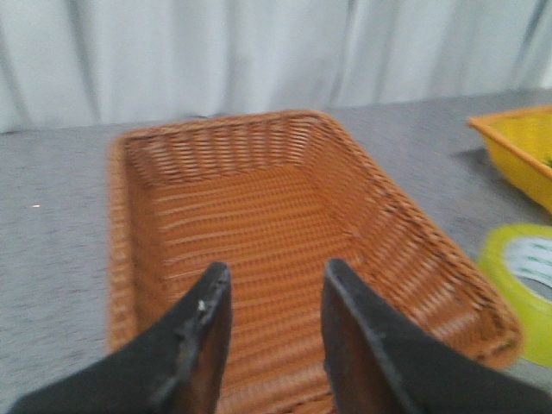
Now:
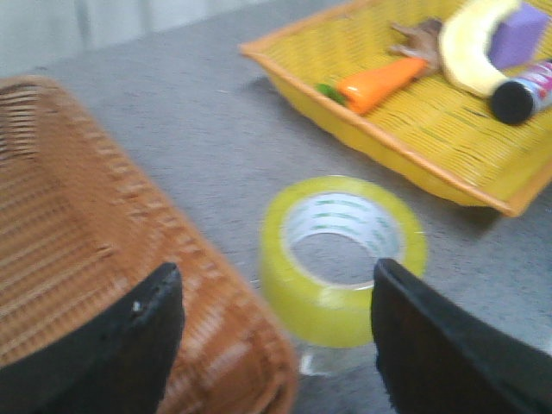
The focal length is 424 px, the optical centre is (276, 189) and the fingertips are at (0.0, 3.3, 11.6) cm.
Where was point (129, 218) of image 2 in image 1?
[380, 211]
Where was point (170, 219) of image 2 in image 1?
[418, 215]
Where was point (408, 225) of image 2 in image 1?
out of view
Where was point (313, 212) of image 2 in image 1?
[525, 253]
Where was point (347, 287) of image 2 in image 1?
out of view
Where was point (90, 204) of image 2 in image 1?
[343, 201]
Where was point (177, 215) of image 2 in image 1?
[423, 214]
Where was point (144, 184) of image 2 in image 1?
[395, 190]
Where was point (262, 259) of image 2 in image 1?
[486, 267]
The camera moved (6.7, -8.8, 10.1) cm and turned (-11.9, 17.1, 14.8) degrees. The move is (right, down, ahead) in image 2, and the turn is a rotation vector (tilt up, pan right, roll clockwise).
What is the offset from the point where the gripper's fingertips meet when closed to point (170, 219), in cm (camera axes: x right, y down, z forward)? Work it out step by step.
Match in image 1: (418, 215)
Lens distortion: small
Without the rotation = (418, 215) rotated by (11.9, -17.1, -14.8) degrees = (279, 108)
Disparity in y = 108 - 219 = -111 px
Pixels from centre = 108 - 189 = -81 px
Depth = (focal length * move down - pixels from centre * move ahead) / disparity = (424 * (-8.8) - (-81) * 10.1) / (-111) = (-3731.2 - (-818.1)) / (-111) = -2913.1 / (-111) = 26.2 cm
Right of the camera = (x - centre x) * depth / focal length = (170 - 276) * 26.2 / 424 = -6.5 cm
Down from the camera = (y - centre y) * depth / focal length = (219 - 189) * 26.2 / 424 = 1.9 cm
From the fingertips = (right, down, depth) - fingertips = (-6.5, 1.9, 26.2) - (0.0, 3.3, 11.6) = (-6.5, -1.4, 14.6) cm
Between the fingers? no
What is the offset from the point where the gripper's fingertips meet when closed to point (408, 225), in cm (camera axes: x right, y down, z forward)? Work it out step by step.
Match in image 1: out of view, so can't triangulate
Depth: about 29.3 cm
Right of the camera = (x - centre x) * depth / focal length = (408 - 276) * 29.3 / 424 = 9.1 cm
Down from the camera = (y - centre y) * depth / focal length = (225 - 189) * 29.3 / 424 = 2.5 cm
From the fingertips = (right, down, depth) - fingertips = (9.1, 2.5, 29.3) - (0.0, 3.3, 11.6) = (9.1, -0.8, 17.7) cm
Between the fingers? no
